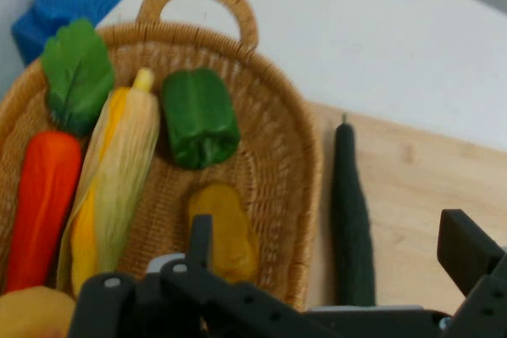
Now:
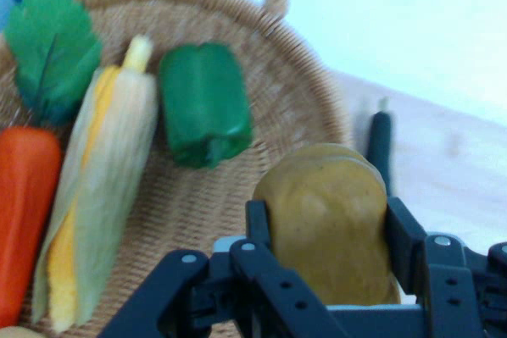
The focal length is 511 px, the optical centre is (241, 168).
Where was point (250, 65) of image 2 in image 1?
[234, 90]
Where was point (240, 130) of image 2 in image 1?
[228, 127]
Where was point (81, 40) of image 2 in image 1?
[101, 65]
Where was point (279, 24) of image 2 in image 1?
[253, 53]
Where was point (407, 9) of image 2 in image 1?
[358, 57]
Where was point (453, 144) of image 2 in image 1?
[407, 152]
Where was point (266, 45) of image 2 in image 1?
[245, 71]
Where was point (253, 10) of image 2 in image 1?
[232, 44]
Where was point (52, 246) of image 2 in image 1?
[75, 221]
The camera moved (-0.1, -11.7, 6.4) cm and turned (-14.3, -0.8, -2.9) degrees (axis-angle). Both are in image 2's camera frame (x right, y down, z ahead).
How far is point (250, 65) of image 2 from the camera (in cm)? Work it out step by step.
In image 1: (234, 90)
Lens distortion: small
Without the rotation = (234, 90) rotated by (14.3, 0.8, 2.9) degrees = (249, -49)
Shift in y = -49 - 65 = -114 px
Pixels from centre = -49 - 168 = -217 px
Depth = (focal length * move down - pixels from centre * move ahead) / shift = (511 * (-11.7) - (-217) * 6.4) / (-114) = (-5978.7 - (-1388.8)) / (-114) = -4589.9 / (-114) = 40.3 cm
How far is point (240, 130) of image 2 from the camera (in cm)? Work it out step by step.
In image 1: (228, 127)
Lens distortion: small
Without the rotation = (228, 127) rotated by (14.3, 0.8, 2.9) degrees = (240, -7)
Shift in y = -7 - 130 = -137 px
Pixels from centre = -7 - 168 = -175 px
Depth = (focal length * move down - pixels from centre * move ahead) / shift = (511 * (-11.7) - (-175) * 6.4) / (-137) = (-5978.7 - (-1120)) / (-137) = -4858.7 / (-137) = 35.5 cm
